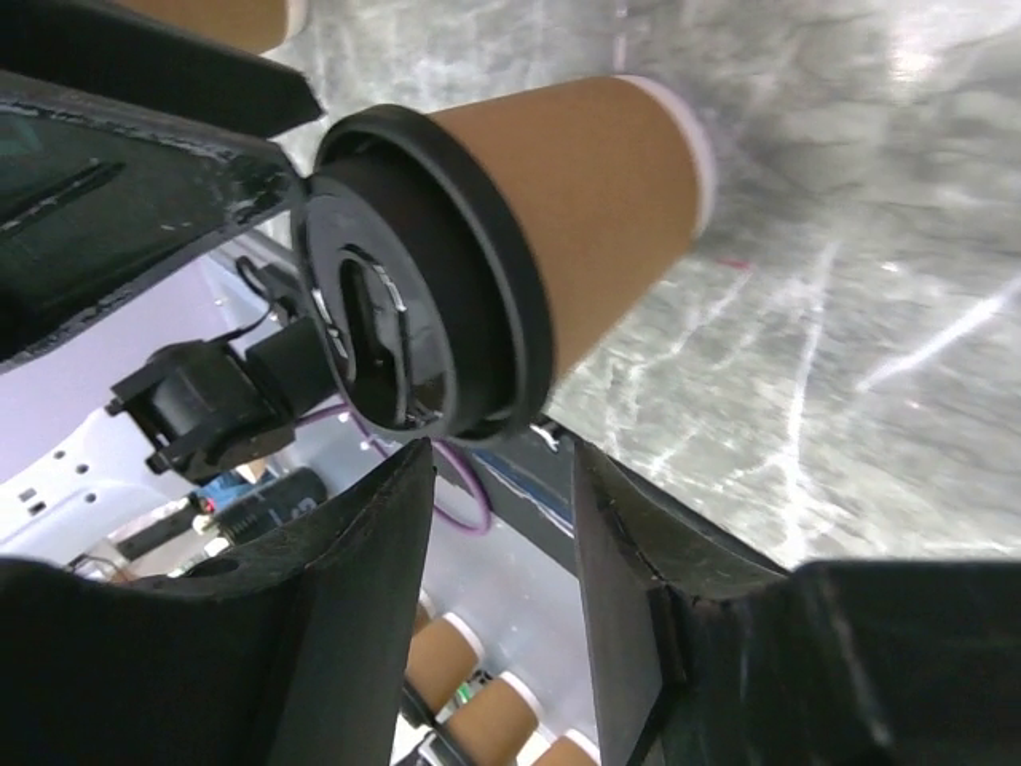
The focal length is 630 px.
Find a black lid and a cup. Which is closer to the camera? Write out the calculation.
Black lid: pixel (420, 272), depth ~ 12.7 cm
Cup: pixel (246, 24), depth ~ 27.2 cm
Depths: 12.7 < 27.2
Closer: black lid
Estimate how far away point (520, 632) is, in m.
0.57
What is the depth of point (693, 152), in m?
0.18
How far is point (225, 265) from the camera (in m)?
0.61
